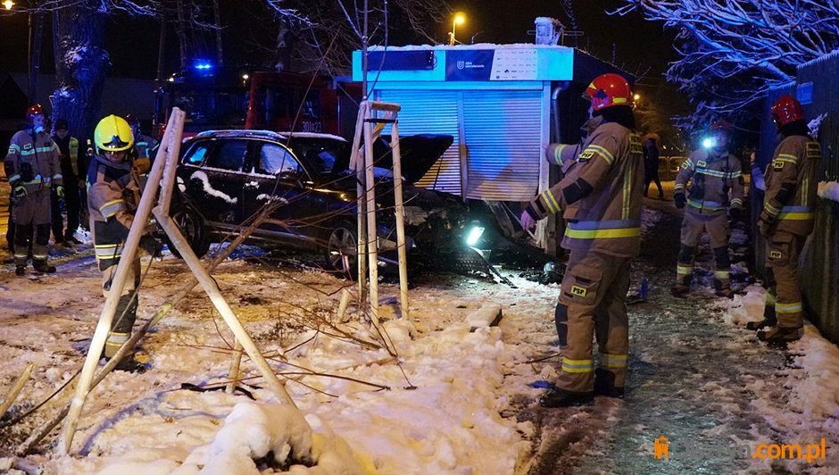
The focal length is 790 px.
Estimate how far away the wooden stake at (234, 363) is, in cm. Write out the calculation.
Edge pixels: (239, 343), (230, 393)
Real size ≈ 32.0 cm
Apparent size = √((239 - 230)² + (393 - 343)²) = 51 px
Distance from the camera = focal length × real size / apparent size = 790 × 32.0 / 51 = 495.7 cm
